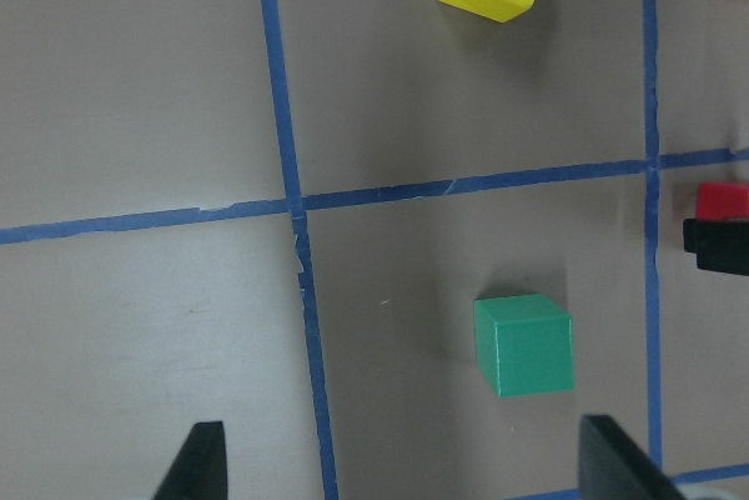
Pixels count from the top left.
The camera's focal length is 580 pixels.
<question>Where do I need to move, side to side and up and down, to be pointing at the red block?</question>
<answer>Right by 236 mm, up by 47 mm</answer>
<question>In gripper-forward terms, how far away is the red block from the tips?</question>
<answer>233 mm</answer>
